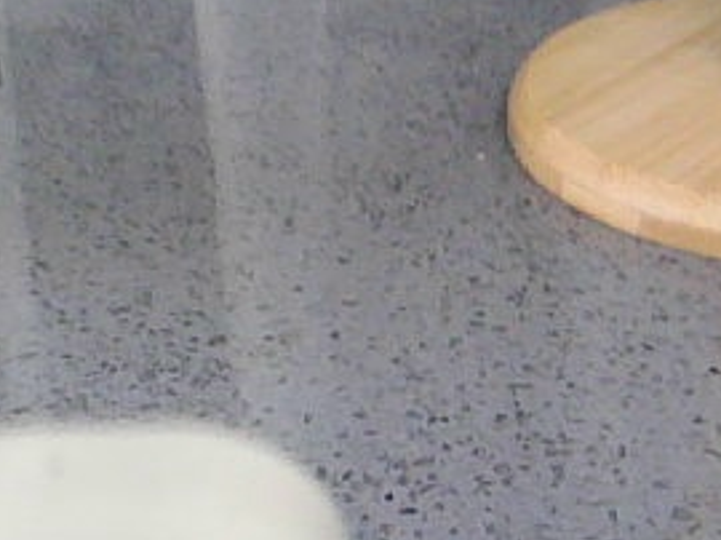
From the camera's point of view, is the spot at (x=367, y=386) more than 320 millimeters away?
nope

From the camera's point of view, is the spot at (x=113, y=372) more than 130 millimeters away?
yep

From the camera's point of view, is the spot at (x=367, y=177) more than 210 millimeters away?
yep

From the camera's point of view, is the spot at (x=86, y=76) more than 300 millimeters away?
yep

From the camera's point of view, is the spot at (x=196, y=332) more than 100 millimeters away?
yep

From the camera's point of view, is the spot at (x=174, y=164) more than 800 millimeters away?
nope

